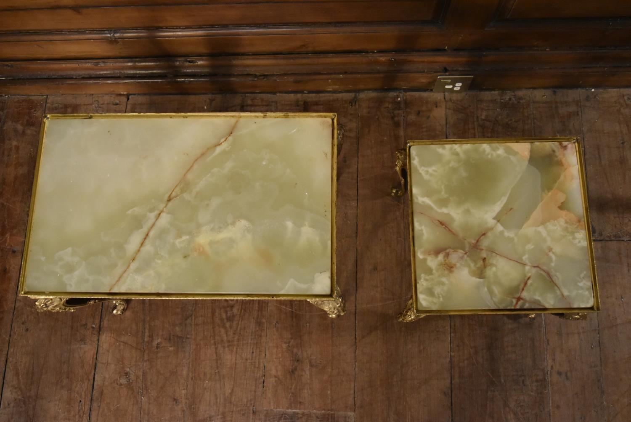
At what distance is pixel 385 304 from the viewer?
176cm

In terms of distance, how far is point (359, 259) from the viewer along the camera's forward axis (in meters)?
1.79

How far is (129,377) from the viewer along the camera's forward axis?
1.75 metres

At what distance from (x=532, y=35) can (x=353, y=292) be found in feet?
3.91

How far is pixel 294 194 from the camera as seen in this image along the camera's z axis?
4.56 feet

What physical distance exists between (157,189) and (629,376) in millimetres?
1881

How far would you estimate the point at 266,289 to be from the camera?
4.36 feet

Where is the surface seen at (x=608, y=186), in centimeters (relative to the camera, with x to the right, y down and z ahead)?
(122, -10, 182)

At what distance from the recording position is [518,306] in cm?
132

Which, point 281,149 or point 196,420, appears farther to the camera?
point 196,420

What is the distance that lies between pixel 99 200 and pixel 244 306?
0.69 m

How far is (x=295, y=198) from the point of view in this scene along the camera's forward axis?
4.55ft

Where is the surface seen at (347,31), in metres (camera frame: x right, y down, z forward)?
(0.12, -0.66, 1.61)

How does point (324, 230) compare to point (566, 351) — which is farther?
point (566, 351)

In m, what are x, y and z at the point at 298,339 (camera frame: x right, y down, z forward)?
(-0.07, 0.51, 1.75)

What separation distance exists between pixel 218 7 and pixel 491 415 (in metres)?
1.81

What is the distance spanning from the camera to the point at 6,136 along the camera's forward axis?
196 cm

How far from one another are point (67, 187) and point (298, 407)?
3.78 feet

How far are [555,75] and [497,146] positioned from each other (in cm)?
65

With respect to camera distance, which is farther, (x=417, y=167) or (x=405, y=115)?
(x=405, y=115)

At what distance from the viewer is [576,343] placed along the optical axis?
1.72 metres
